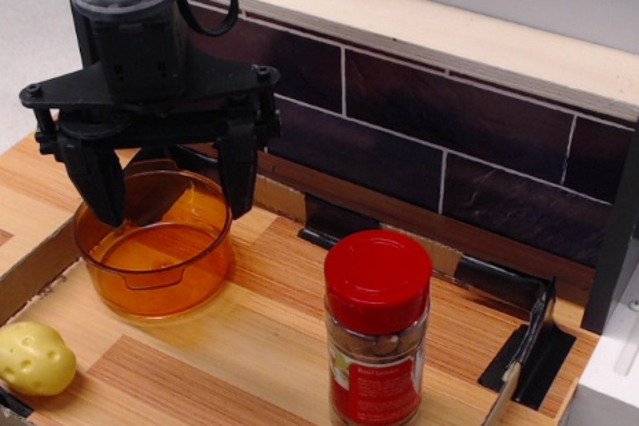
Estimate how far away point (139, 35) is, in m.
0.305
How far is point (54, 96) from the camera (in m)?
0.331
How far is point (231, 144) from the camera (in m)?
0.343
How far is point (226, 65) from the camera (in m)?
0.342
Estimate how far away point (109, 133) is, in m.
0.346
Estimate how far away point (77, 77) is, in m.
0.338
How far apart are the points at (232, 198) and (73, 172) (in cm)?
6.7
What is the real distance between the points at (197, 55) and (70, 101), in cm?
5.5
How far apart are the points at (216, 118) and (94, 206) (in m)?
0.068
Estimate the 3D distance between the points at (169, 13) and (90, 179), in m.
0.082
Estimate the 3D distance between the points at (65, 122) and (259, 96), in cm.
7.9
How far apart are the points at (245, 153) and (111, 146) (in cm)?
5.7
